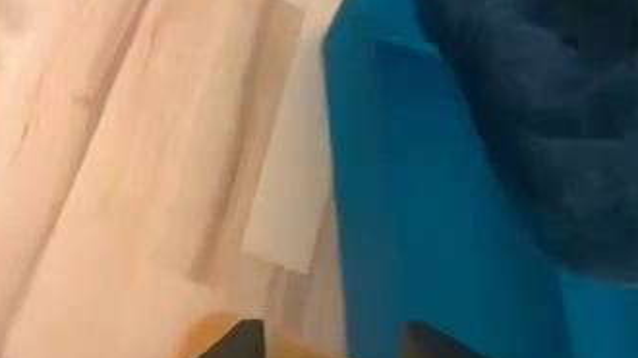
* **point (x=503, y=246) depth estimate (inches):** 16.7
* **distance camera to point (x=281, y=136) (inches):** 14.9
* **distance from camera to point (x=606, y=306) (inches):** 15.6
